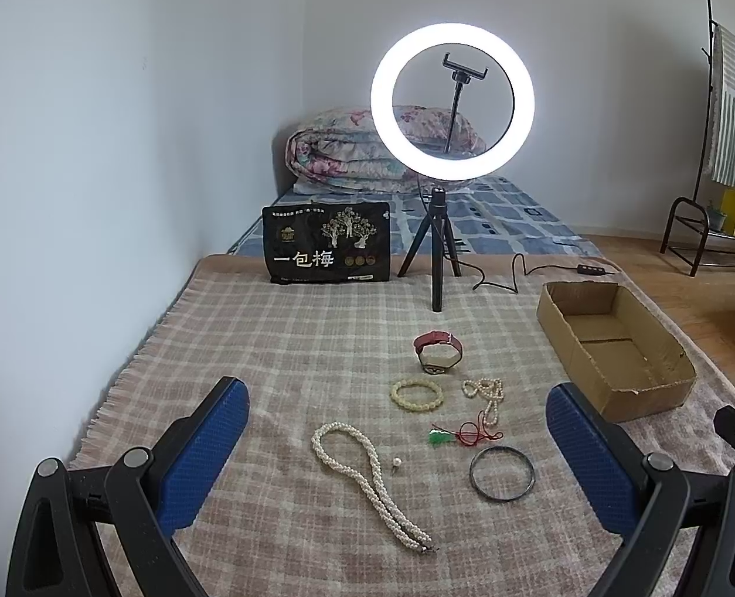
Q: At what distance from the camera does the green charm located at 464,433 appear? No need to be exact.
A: Approx. 360 mm
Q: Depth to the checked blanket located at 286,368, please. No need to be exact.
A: Approx. 461 mm
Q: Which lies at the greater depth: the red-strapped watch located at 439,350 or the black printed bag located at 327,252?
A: The black printed bag
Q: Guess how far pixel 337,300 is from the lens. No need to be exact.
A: Approx. 610 mm
